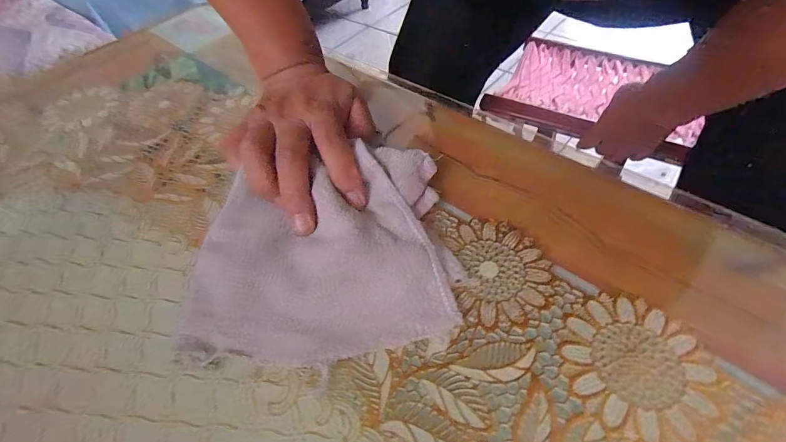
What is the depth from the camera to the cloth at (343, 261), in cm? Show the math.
Edges: (189, 277), (461, 277)
Actual size parallel to the image plane ≈ 17.1 cm
Size in pixels = 461 - 189 = 272 px
Focal length ≈ 370 px
Distance from the camera = focal length × actual size / size in pixels = 370 × 17.1 / 272 = 23.3 cm
